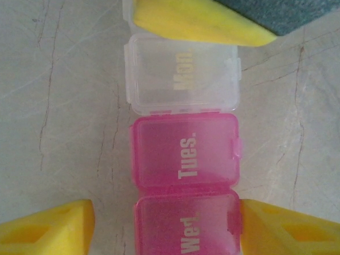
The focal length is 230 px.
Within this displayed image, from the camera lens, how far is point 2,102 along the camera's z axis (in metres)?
0.095

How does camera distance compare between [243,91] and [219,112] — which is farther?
[243,91]

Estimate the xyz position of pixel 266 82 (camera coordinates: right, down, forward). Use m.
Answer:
(0.045, -0.021, 0.106)

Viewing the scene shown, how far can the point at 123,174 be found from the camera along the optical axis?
0.102m

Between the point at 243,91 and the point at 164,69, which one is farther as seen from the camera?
the point at 243,91

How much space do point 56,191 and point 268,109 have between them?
10.5 cm

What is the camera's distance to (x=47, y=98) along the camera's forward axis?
0.097 meters

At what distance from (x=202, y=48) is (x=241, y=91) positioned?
0.035 m

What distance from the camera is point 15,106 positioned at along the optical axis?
95 mm

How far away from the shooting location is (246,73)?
0.344 feet

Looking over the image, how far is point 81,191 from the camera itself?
3.97 inches

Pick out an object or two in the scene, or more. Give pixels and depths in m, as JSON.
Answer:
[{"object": "pill box", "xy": [183, 159], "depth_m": 0.082}, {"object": "pale table", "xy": [52, 102], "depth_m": 0.097}]

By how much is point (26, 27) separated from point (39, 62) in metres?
0.016

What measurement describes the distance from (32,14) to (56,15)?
0.40 inches

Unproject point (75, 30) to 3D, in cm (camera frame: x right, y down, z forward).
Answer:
(-4.1, -4.2, 9.6)

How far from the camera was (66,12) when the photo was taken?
95 mm

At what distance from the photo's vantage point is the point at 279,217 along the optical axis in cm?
7.3
